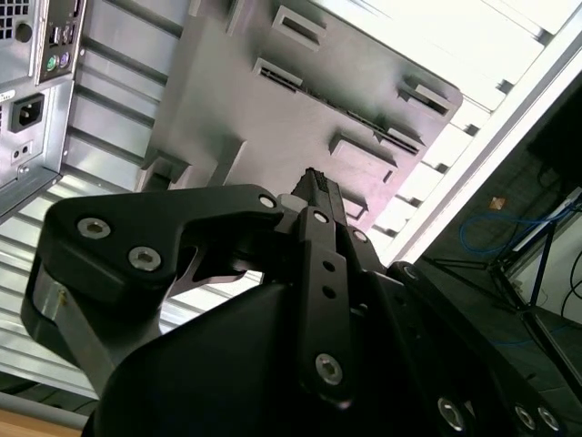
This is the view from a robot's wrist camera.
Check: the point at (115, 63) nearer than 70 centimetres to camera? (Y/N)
Y.
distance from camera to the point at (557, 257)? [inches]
47.6 inches.
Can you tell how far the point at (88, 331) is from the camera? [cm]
7.1 centimetres.
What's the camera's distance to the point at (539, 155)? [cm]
114.1 centimetres.
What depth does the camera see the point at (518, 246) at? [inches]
42.4 inches.
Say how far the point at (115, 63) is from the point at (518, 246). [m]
1.167 metres.
